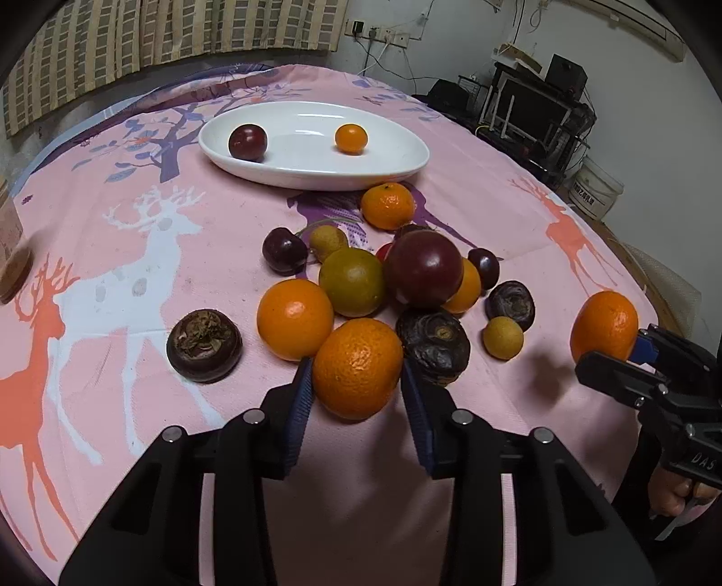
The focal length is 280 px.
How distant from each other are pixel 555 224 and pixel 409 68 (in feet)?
4.169

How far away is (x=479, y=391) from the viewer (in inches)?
5.57

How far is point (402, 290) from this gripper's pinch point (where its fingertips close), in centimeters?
4.4

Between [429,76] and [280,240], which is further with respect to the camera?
[429,76]

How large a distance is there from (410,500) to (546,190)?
513mm

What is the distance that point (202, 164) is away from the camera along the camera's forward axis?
0.233 meters

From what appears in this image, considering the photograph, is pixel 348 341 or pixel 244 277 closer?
pixel 348 341

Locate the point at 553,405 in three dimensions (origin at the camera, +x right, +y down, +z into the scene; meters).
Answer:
(0.129, 0.072, 0.139)

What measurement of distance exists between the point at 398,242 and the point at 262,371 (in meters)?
0.092

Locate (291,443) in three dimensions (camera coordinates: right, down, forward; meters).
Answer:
(-0.020, 0.044, 0.073)

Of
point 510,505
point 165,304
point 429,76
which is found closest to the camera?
point 510,505

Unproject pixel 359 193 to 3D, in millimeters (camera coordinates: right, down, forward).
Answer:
(2, -95, 243)

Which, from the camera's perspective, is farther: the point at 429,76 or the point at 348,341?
the point at 429,76

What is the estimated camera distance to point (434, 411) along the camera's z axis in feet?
0.268

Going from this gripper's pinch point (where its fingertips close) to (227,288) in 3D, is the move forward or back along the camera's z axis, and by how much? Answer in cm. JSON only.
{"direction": "forward", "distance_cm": 2.3}

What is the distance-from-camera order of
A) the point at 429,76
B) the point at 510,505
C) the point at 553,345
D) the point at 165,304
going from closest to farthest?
the point at 510,505
the point at 165,304
the point at 553,345
the point at 429,76

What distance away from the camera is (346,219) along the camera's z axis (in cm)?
21.4

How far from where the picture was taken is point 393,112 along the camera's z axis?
0.476 metres

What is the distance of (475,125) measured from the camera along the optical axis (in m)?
0.933

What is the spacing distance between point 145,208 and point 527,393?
32.8 centimetres

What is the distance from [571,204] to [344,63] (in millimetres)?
1234

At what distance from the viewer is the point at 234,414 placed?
112mm

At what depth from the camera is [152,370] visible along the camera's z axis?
0.369ft

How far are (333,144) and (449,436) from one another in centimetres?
32.8

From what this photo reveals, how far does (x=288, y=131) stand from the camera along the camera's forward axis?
0.308 meters

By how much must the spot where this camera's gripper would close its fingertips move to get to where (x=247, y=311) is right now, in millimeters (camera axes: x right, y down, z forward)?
(-61, -26, 17)

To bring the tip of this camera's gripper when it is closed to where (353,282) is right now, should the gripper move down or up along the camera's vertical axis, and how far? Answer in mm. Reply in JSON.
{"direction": "up", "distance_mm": 42}
